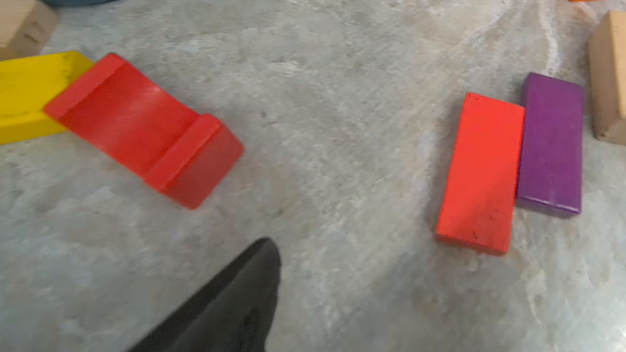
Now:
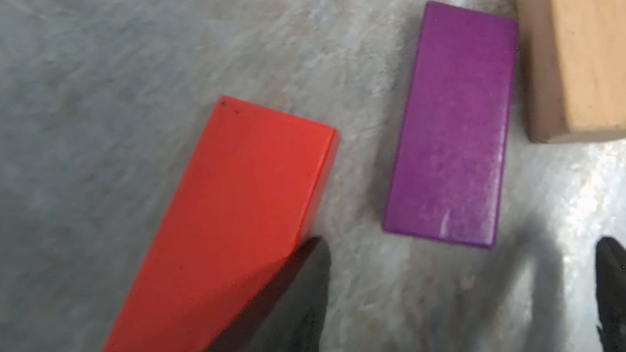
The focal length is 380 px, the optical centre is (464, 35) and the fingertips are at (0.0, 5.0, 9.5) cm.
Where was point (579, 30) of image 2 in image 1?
out of view
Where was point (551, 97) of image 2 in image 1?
[610, 102]
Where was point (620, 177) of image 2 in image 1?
out of view
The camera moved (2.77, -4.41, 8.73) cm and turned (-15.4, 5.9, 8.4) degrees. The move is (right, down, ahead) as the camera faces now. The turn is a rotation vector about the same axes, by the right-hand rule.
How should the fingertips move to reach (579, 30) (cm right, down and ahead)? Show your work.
Same point in image 1: out of view, so can't triangulate
Depth by eye ≈ 10.0 cm
Right of the camera = (x - centre x) · depth / focal length = (579 - 464) · 10.0 / 380 = 3.0 cm
Down from the camera = (y - centre y) · depth / focal length = (30 - 35) · 10.0 / 380 = -0.1 cm
From the fingertips = (right, down, depth) - fingertips = (3.0, -0.1, 10.0) - (0.0, 5.0, 9.5) = (3.0, -5.1, 0.5) cm
Would closing now pinch that exact spot? no
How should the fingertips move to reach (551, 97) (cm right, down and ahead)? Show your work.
Same point in image 1: (610, 102)
Lens distortion: small
Corrected for the turn = (610, 102) rotated by (15.4, -5.9, -8.4) degrees = (567, -20)
Parallax in y = -20 - 97 = -117 px
Pixels from centre = -20 - 35 = -55 px
Depth = (focal length · move down - pixels from centre · move ahead) / parallax = (380 · (-4.41) - (-55) · 8.73) / (-117) = (-1675.8 - (-480.15)) / (-117) = -1195.65 / (-117) = 10.2 cm
Right of the camera = (x - centre x) · depth / focal length = (551 - 464) · 10.2 / 380 = 2.3 cm
Down from the camera = (y - centre y) · depth / focal length = (97 - 35) · 10.2 / 380 = 1.7 cm
From the fingertips = (right, down, depth) - fingertips = (2.3, 1.7, 10.2) - (0.0, 5.0, 9.5) = (2.3, -3.3, 0.7) cm
Would closing now pinch that exact spot? no
